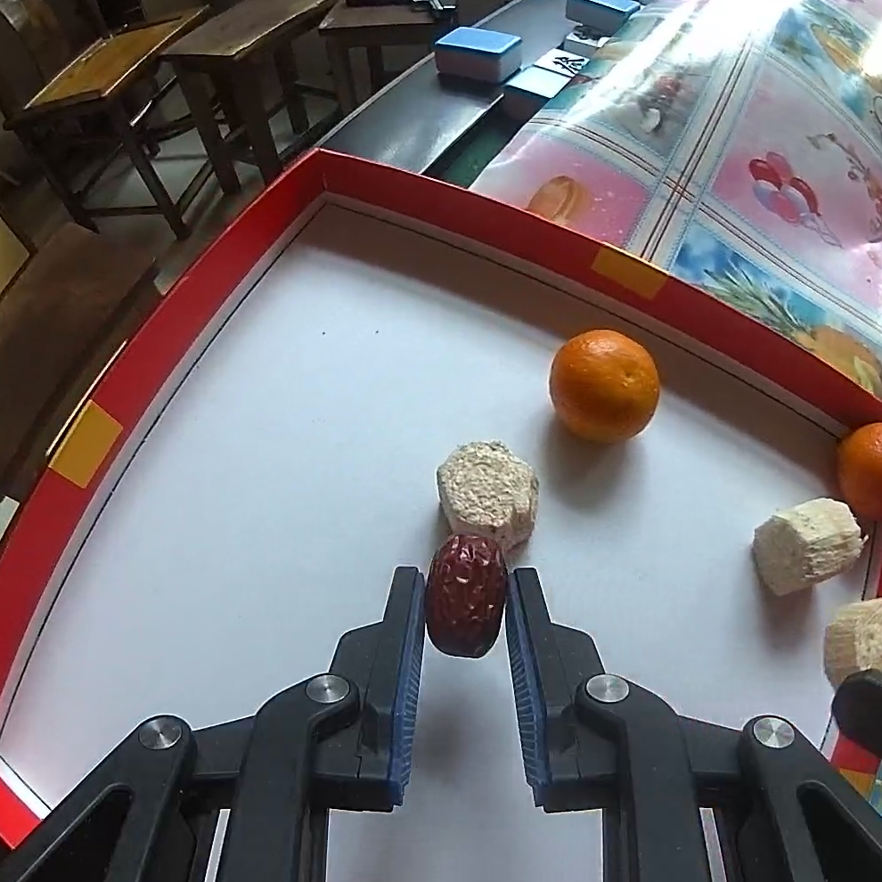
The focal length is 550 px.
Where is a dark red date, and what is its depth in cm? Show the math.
Position in the image: (466, 592)
Edges: (462, 655), (470, 534)
Size in the image = √((470 - 462)² + (655 - 534)²) = 121 px
Real size ≈ 2.7 cm
Distance from the camera = focal length × real size / size in the image = 550 × 2.7 / 121 = 12.3 cm
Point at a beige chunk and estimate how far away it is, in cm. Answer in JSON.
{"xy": [803, 543], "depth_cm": 13.6}
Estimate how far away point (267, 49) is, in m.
0.83
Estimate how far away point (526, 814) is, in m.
0.13
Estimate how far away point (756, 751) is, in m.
0.06
